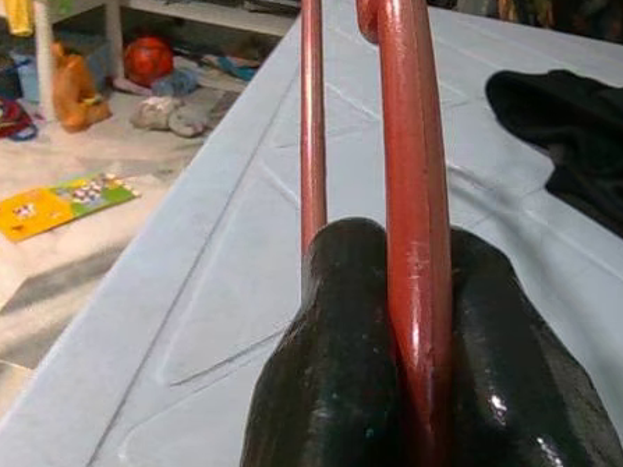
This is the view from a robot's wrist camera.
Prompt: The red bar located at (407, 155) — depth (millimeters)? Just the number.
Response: 71

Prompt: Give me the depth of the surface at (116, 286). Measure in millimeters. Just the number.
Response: 206

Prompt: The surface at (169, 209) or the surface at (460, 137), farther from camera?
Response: surface at (460, 137)

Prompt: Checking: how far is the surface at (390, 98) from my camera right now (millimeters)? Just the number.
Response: 76

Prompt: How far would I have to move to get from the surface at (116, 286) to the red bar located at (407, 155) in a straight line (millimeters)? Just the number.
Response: 159

